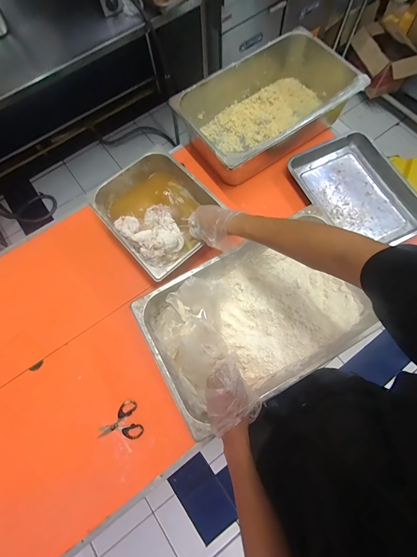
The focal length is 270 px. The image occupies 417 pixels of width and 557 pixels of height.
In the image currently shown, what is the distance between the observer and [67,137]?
6.798ft

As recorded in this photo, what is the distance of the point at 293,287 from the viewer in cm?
73.2

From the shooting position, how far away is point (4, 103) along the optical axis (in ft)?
4.426

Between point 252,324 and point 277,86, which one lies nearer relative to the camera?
point 252,324

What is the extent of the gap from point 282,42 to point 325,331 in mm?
1008

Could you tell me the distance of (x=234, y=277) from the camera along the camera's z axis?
0.754m

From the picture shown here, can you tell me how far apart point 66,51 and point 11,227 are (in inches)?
42.86

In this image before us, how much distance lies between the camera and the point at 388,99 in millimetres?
1933

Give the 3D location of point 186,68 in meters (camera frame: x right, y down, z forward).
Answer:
(-0.135, -1.303, 1.672)

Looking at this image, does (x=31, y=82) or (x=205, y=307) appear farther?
(x=31, y=82)

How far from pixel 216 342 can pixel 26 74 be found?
61.70 inches

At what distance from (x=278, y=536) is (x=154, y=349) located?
0.370m

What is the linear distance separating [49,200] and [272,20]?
1783 millimetres

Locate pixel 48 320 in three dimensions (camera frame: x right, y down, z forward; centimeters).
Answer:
(-46.9, 12.3, 79.2)

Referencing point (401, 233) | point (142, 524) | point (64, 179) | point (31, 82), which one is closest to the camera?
point (401, 233)

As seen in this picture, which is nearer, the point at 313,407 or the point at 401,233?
the point at 313,407

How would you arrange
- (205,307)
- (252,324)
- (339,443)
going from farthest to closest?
(252,324), (205,307), (339,443)

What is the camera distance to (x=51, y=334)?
30.82 inches

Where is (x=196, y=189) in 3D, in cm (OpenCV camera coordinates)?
(-3.5, -26.0, 78.9)

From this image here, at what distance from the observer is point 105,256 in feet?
2.731

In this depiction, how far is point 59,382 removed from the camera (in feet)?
2.476

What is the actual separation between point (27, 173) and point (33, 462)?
204.1 centimetres

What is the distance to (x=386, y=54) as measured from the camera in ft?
5.998
